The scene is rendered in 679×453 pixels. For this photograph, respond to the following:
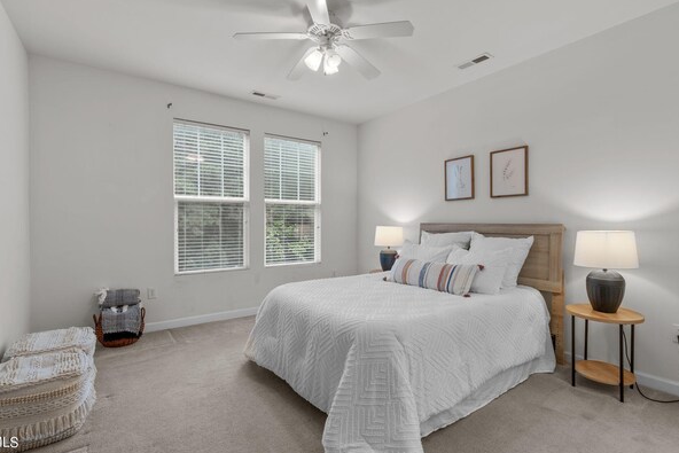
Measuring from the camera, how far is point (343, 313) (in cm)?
211

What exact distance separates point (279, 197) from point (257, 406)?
2.85m

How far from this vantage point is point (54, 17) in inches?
101

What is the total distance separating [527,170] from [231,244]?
3355mm

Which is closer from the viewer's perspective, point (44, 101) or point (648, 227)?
point (648, 227)

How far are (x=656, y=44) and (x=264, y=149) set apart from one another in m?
3.84

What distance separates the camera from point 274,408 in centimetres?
221

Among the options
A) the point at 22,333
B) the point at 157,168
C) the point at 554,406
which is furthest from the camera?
the point at 157,168

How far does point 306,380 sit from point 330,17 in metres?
2.43

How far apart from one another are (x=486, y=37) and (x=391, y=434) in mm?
2861

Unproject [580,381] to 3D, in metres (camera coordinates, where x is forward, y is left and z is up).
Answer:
(2.55, -1.79, -1.14)

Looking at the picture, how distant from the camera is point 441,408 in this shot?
1872 millimetres

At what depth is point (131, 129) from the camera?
361 cm

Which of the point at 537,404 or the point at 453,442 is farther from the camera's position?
the point at 537,404

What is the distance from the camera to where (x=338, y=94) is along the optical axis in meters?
4.01

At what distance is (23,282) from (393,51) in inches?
144

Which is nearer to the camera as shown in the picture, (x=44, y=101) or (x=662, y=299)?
(x=662, y=299)

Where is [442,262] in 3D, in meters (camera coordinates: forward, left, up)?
(3.25, -0.97, -0.33)

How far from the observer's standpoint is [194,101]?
12.9 ft

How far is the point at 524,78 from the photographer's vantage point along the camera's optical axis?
3157mm

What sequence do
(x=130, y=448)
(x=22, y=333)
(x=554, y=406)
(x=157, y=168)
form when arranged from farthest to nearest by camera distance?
(x=157, y=168), (x=22, y=333), (x=554, y=406), (x=130, y=448)

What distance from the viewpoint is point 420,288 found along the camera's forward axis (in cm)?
286

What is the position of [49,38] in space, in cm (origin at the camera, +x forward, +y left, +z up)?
(286, 236, 153)
